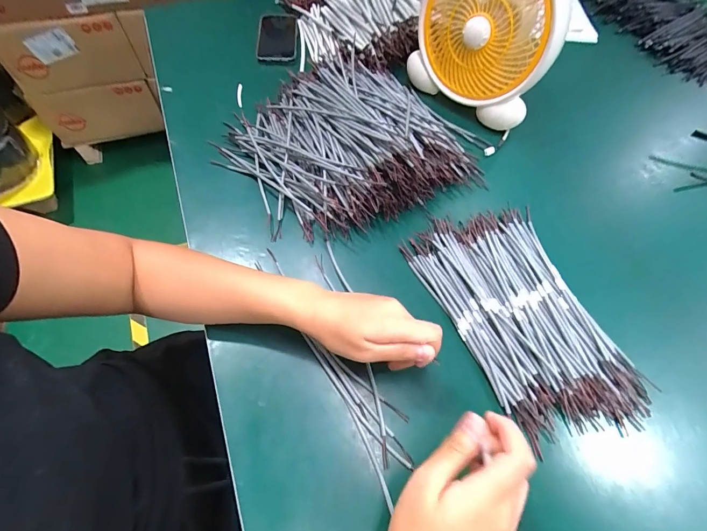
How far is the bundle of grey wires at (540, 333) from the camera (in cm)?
42.5
